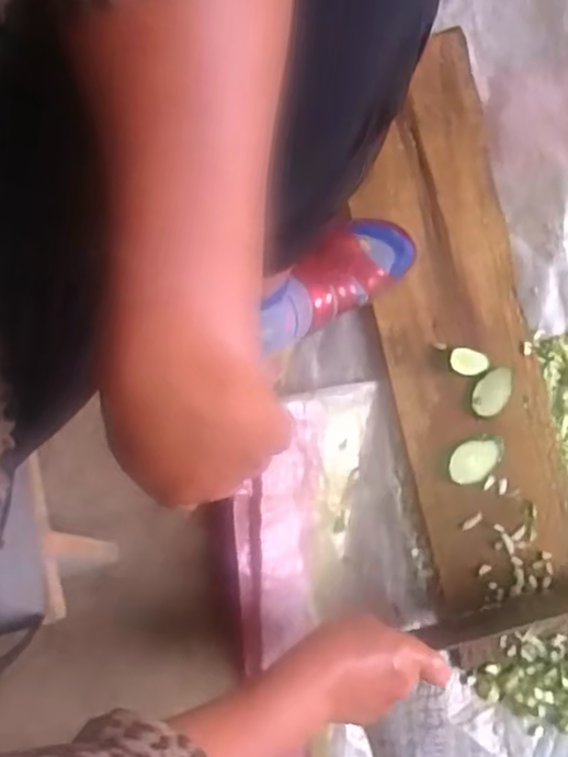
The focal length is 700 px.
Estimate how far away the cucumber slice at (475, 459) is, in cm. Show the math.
Edge pixels: (448, 460), (501, 460)
True span ≈ 5.0 cm
Span in the image = 501 − 448 = 53 px
Depth = focal length × true span / span in the image = 700 × 5.0 / 53 = 66.0 cm
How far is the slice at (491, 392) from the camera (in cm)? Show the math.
Edge pixels: (502, 367), (481, 418)
True span ≈ 5.4 cm
Span in the image = √((502 − 481)² + (418 − 367)²) = 55 px
Depth = focal length × true span / span in the image = 700 × 5.4 / 55 = 68.7 cm
